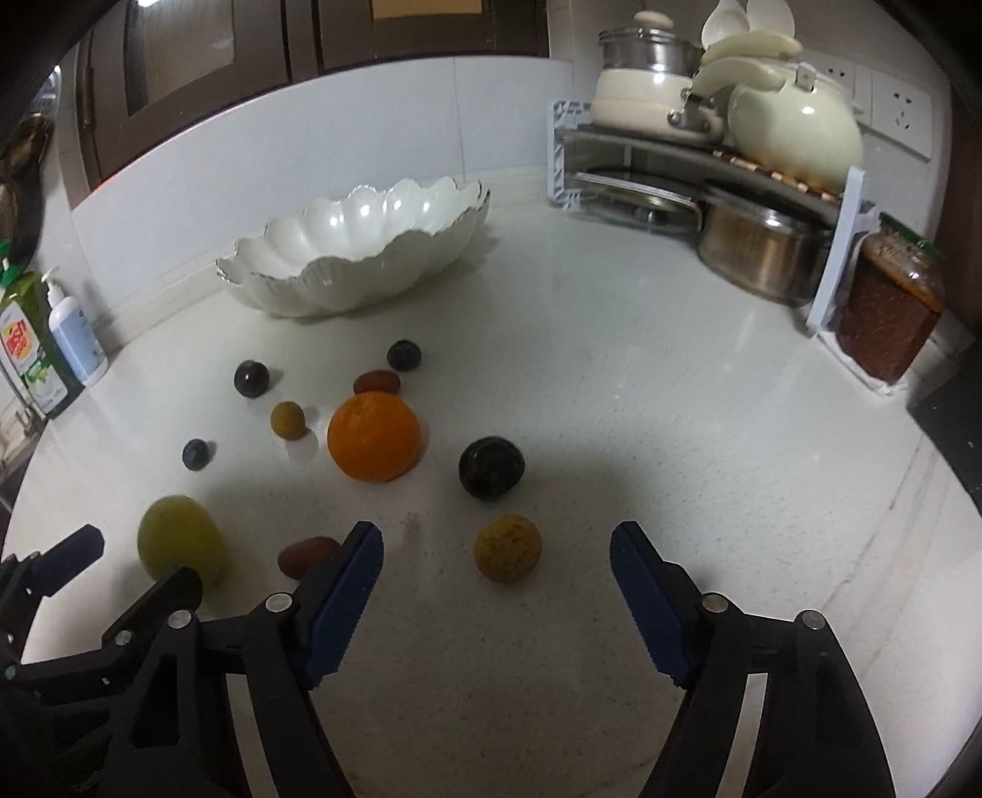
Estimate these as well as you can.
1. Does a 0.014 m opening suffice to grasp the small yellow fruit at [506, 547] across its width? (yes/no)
no
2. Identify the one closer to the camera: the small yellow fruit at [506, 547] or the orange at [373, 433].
the small yellow fruit
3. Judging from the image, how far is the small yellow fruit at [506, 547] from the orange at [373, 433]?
about 7.7 cm
